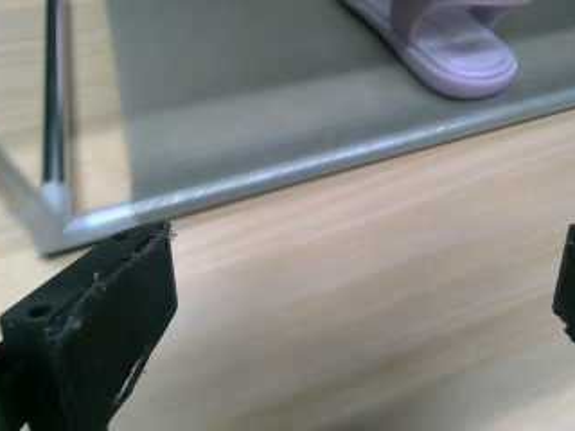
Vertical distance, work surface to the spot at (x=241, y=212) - 0.000 m
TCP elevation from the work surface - 0.039 m
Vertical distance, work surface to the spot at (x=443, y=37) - 0.018 m
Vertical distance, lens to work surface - 0.138 m
